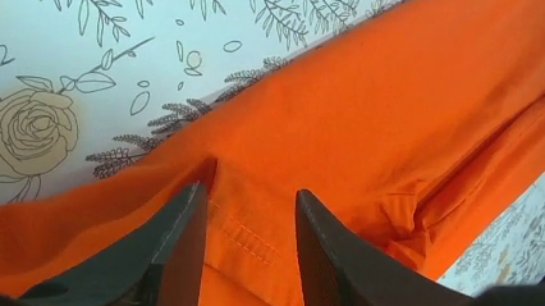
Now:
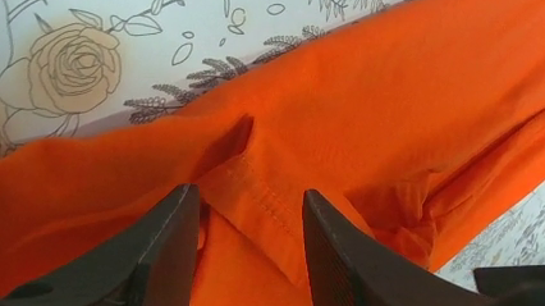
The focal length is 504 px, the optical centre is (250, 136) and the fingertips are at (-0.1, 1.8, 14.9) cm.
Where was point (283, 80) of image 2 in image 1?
[248, 113]
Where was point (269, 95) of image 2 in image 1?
[235, 131]
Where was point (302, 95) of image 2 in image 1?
[270, 126]
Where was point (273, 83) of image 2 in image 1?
[238, 119]
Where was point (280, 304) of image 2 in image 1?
out of view
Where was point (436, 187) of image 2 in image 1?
[427, 196]
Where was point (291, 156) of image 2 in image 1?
[263, 189]
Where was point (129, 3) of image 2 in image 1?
[78, 62]
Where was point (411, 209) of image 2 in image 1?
[401, 221]
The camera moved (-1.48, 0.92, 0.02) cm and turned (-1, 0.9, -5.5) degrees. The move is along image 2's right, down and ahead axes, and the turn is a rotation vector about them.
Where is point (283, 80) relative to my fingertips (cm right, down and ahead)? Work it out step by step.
Same point in image 1: (248, 113)
Lens distortion: small
With the camera's turn undone = (248, 113) rotated by (1, -0.9, 5.5) degrees = (243, 104)
Shift in x = 243 - 283 = -40 px
Pixels from centre = 243 - 250 = -7 px
Depth = (focal length × move right - pixels from centre × move ahead) / shift = (504 × (-1.48) - (-7) × 0.02) / (-40) = (-745.92 - (-0.14)) / (-40) = -745.78 / (-40) = 18.6 cm
Right of the camera = (x - centre x) × depth / focal length = (283 - 250) × 18.6 / 504 = 1.2 cm
Down from the camera = (y - centre y) × depth / focal length = (80 - 136) × 18.6 / 504 = -2.1 cm
From the fingertips = (right, down, depth) - fingertips = (1.2, -2.1, 18.6) - (-0.1, 1.8, 14.9) = (1.3, -3.9, 3.7) cm
Between the fingers? no
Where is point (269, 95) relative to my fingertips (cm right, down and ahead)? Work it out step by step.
Same point in image 1: (235, 131)
Lens distortion: small
With the camera's turn undone = (235, 131) rotated by (1, -0.9, 5.5) degrees = (228, 120)
Shift in x = 228 - 269 = -41 px
Pixels from centre = 228 - 250 = -22 px
Depth = (focal length × move right - pixels from centre × move ahead) / shift = (504 × (-1.48) - (-22) × 0.02) / (-41) = (-745.92 - (-0.44)) / (-41) = -745.48 / (-41) = 18.2 cm
Right of the camera = (x - centre x) × depth / focal length = (269 - 250) × 18.2 / 504 = 0.7 cm
Down from the camera = (y - centre y) × depth / focal length = (95 - 136) × 18.2 / 504 = -1.5 cm
From the fingertips = (right, down, depth) - fingertips = (0.7, -1.5, 18.2) - (-0.1, 1.8, 14.9) = (0.8, -3.3, 3.3) cm
Between the fingers? no
